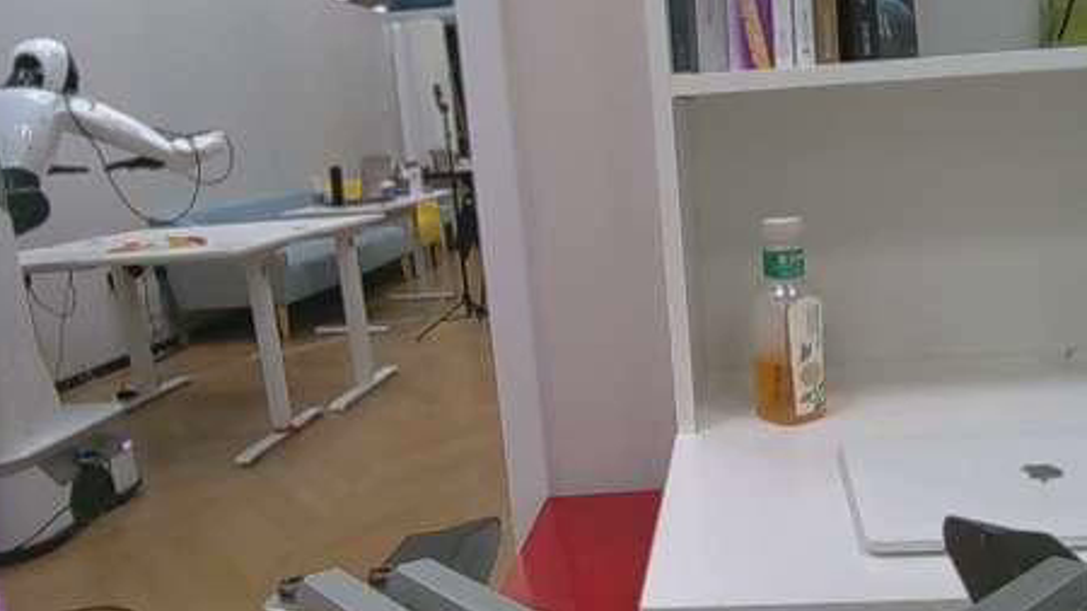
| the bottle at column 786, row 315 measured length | 20.7 centimeters |
